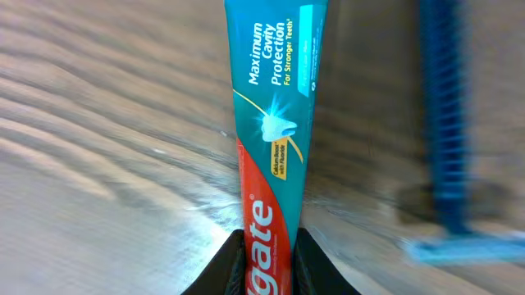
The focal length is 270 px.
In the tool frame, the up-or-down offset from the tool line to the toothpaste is 7 centimeters up.
